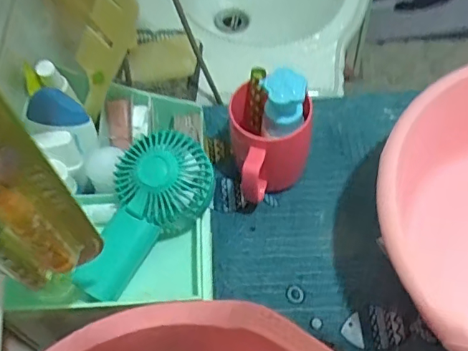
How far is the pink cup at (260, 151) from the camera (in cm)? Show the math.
Opposite edges: (248, 81), (248, 201)
True span ≈ 12.7 cm
Span in the image = 201 − 81 = 120 px
Focal length ≈ 520 px
Distance from the camera = focal length × true span / span in the image = 520 × 12.7 / 120 = 55.0 cm
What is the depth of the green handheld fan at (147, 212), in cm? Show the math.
Opposite edges: (202, 147), (72, 278)
True span ≈ 14.9 cm
Span in the image = √((202 − 72)² + (278 − 147)²) = 185 px
Distance from the camera = focal length × true span / span in the image = 520 × 14.9 / 185 = 41.9 cm
